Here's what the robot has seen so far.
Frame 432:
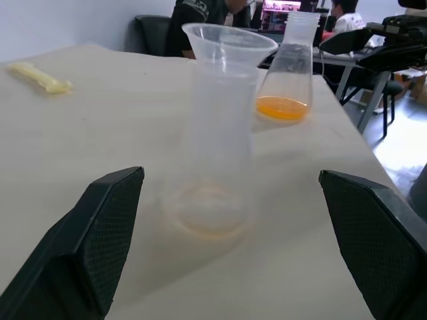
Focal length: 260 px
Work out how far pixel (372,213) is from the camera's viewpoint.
Roughly 70 mm.

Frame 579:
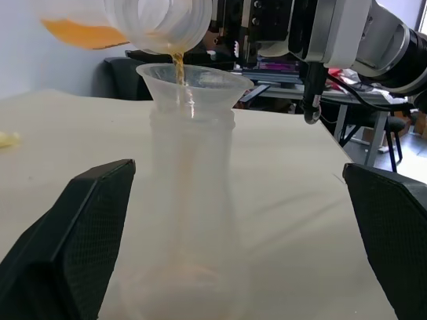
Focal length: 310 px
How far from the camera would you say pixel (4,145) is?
Roughly 429 mm.

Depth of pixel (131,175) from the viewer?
Roughly 99 mm.

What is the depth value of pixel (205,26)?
Roughly 176 mm.

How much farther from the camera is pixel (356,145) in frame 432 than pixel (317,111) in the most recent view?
165 mm.

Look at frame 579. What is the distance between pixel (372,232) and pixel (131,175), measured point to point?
Roughly 72 mm.

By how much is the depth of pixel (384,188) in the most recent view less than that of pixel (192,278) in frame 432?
86 mm.

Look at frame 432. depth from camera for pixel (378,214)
Roughly 68 mm.

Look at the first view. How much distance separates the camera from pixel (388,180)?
Roughly 294 mm.

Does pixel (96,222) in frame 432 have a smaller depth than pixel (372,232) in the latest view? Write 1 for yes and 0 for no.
1

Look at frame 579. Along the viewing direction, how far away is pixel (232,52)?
Roughly 207 mm.

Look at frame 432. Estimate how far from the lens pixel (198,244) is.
Roughly 189 mm.

